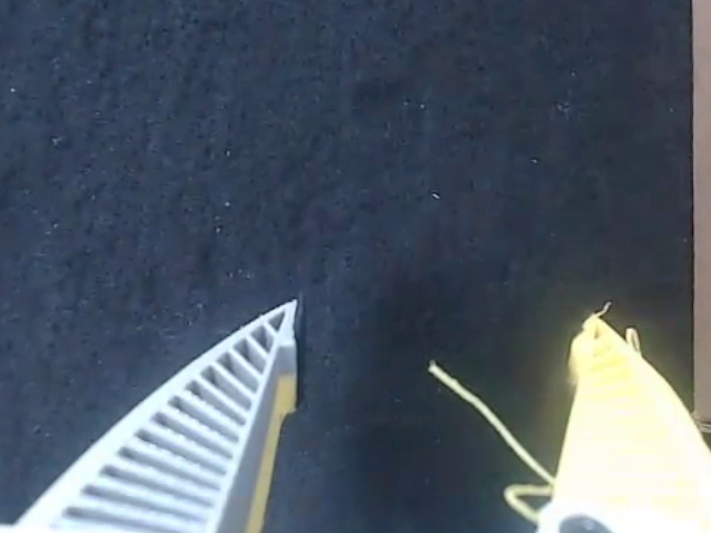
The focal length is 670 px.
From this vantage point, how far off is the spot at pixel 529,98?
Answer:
17.0 centimetres
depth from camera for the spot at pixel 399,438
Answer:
15.5 centimetres
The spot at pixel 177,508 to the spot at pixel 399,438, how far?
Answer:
7.8 centimetres
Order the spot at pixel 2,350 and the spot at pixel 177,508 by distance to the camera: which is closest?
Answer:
the spot at pixel 177,508
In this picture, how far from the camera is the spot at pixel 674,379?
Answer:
15.5 centimetres
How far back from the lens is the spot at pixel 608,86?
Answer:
16.9 centimetres
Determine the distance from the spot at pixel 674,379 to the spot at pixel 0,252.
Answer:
16.2 centimetres
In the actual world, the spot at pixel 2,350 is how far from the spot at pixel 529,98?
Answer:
14.2 centimetres
